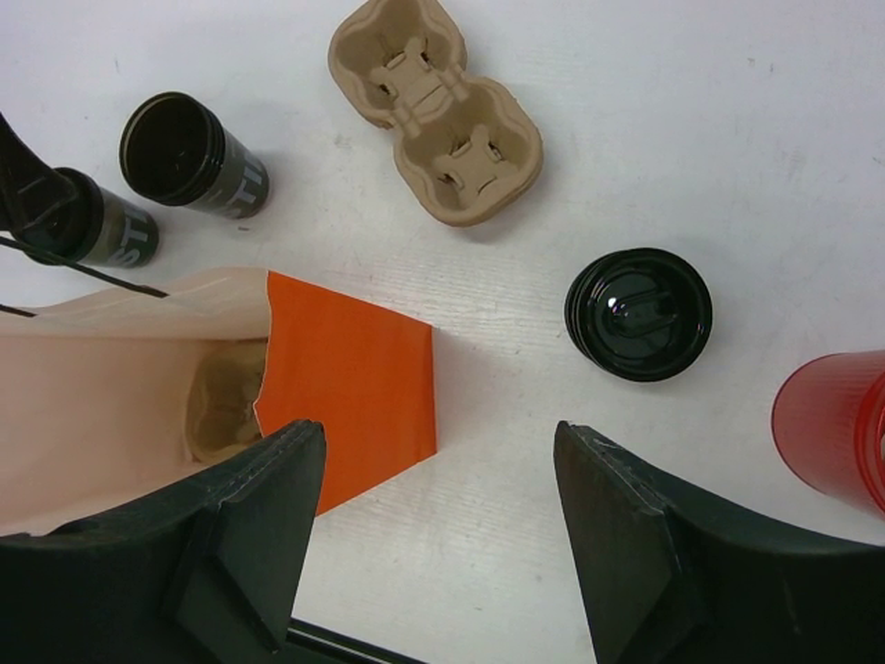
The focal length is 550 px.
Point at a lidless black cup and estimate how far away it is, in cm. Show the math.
Pixel: (180, 158)
Opposite edges: (156, 201), (226, 132)
Size in the image = √((226 - 156)² + (201 - 132)²) = 98 px
Actual size ≈ 7.8 cm
Depth = focal length · actual size / size in the image = 550 · 7.8 / 98 = 43.8 cm
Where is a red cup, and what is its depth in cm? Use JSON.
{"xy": [827, 414], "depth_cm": 31.7}
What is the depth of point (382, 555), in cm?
47.4
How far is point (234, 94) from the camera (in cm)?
55.0
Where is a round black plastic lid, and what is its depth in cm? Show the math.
Pixel: (640, 305)
Opposite edges: (566, 315), (711, 315)
Size in the image = 711 - 566 = 145 px
Actual size ≈ 9.6 cm
Depth = focal length · actual size / size in the image = 550 · 9.6 / 145 = 36.4 cm
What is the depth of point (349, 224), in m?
0.51
